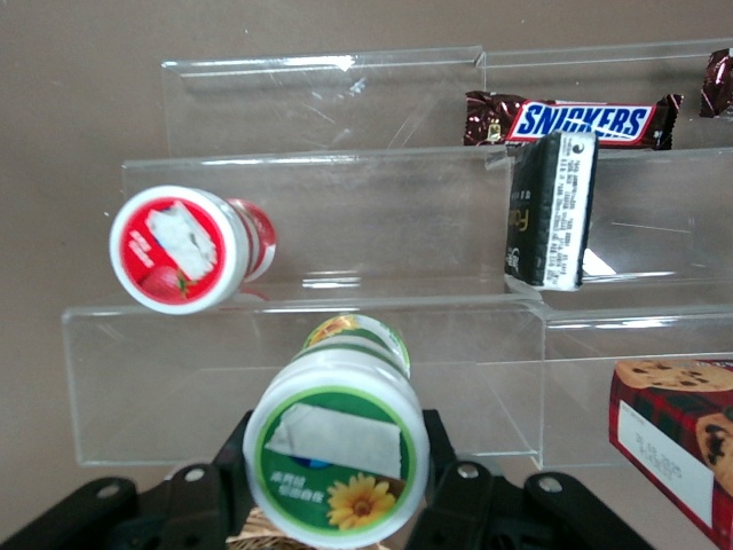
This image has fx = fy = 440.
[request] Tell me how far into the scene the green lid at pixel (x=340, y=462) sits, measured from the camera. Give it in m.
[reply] The camera is 0.122m from the green lid at pixel (x=340, y=462).
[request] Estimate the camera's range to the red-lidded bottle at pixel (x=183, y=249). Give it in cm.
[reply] About 18.3cm.
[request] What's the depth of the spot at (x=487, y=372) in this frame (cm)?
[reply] The spot at (x=487, y=372) sits about 23.9cm away.
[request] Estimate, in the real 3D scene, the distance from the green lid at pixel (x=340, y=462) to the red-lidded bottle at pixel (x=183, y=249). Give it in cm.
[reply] It's about 11.2cm.
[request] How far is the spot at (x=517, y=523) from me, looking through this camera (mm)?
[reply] Depth: 95mm.
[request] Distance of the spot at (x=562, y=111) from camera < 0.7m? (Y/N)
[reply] Y
